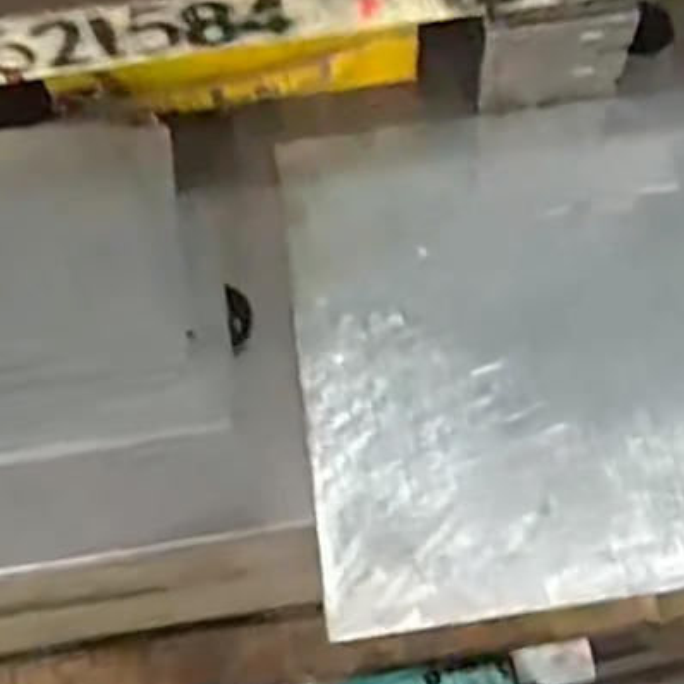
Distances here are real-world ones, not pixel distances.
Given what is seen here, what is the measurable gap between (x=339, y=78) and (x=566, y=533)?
0.260 metres

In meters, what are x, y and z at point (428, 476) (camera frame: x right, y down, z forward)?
(0.043, 0.066, 0.560)

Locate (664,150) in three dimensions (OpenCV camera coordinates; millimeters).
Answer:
(178, -106, 616)

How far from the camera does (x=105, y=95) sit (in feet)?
1.926

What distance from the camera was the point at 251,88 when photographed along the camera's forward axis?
0.588 m

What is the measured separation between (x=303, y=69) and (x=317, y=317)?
127 millimetres

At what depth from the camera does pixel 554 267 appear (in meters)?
0.593

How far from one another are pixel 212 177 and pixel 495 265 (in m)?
0.156

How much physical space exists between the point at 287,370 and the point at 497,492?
12.4 centimetres

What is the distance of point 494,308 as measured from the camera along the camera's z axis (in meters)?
0.590

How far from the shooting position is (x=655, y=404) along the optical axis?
0.568m

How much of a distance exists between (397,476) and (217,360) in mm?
111

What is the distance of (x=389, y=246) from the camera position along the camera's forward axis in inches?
23.79

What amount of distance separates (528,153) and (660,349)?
0.429ft

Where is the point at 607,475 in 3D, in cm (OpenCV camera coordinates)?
(13.1, 6.5, 55.9)

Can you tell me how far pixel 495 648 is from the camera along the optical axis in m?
1.318

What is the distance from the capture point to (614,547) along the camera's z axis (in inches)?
21.49

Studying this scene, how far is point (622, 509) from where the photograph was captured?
1.810 ft
